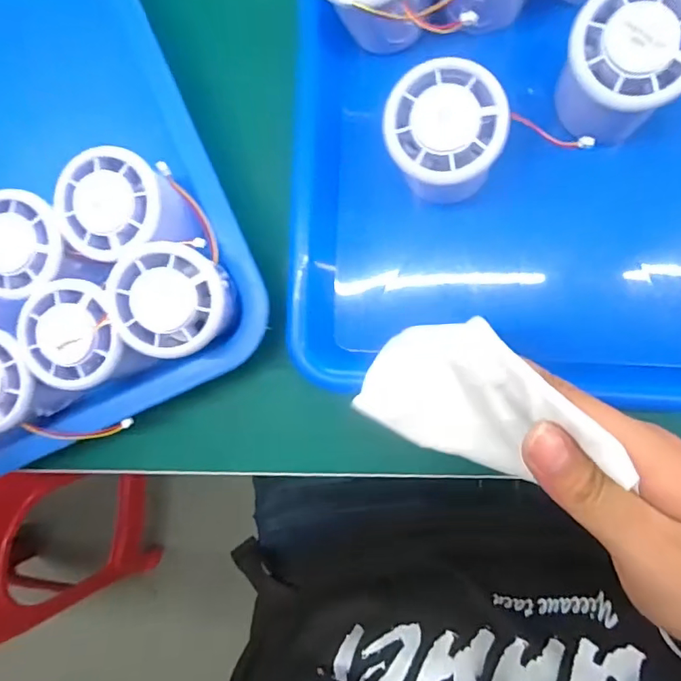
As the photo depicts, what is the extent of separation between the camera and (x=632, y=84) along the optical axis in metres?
0.221

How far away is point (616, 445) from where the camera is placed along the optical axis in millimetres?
182

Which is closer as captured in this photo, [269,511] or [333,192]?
[333,192]

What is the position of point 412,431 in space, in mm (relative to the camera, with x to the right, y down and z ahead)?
(35, 44, 243)

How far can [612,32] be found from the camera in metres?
0.217

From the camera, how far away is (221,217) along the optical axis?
0.289m

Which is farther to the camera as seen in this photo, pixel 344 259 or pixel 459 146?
pixel 344 259

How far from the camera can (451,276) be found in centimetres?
28.9

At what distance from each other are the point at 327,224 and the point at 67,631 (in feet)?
3.802

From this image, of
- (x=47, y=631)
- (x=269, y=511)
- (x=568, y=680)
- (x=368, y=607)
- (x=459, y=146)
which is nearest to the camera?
(x=459, y=146)

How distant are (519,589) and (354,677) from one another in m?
0.110

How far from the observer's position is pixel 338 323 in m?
0.306

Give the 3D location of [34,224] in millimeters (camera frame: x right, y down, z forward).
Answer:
(-157, -60, 281)

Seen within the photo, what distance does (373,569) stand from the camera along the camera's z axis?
356 millimetres

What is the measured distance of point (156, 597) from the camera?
1.192 meters

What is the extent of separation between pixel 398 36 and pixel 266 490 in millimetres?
388

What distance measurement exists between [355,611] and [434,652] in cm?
6.2

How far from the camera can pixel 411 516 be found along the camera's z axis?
36.8 cm

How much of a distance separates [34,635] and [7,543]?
394mm

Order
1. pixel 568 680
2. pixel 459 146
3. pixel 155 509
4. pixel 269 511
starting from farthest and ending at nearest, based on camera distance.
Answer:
pixel 155 509
pixel 269 511
pixel 568 680
pixel 459 146

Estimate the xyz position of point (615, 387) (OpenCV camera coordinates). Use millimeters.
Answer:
(146, 25, 260)

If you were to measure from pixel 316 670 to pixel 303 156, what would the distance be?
29.6cm

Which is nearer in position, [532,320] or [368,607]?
[532,320]
